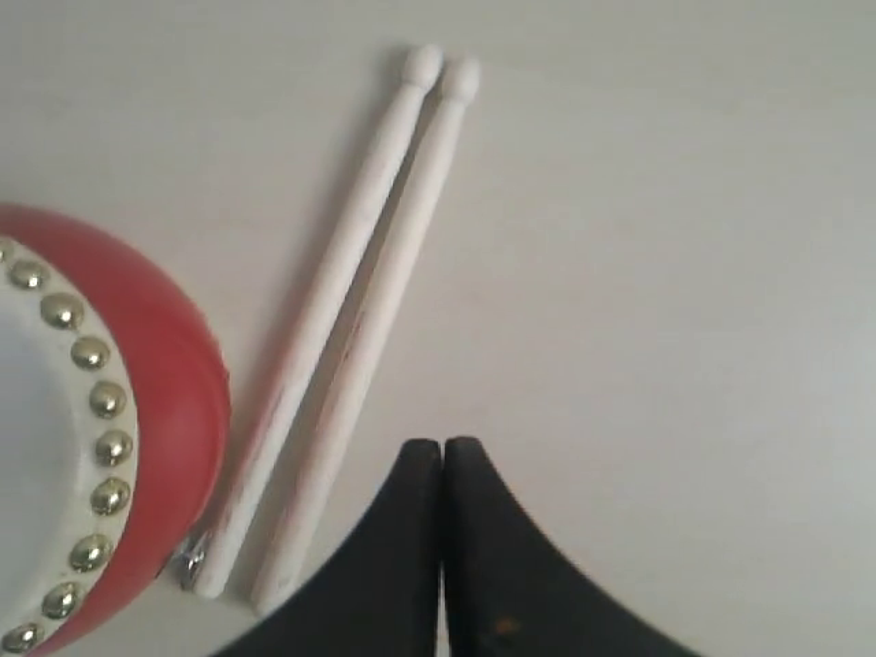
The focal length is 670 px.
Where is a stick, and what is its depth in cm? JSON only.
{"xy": [281, 571], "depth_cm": 27.5}
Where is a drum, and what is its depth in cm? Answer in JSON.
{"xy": [114, 379], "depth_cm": 19.4}
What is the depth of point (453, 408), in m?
0.277
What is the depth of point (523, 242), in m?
0.278
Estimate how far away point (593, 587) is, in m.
0.074
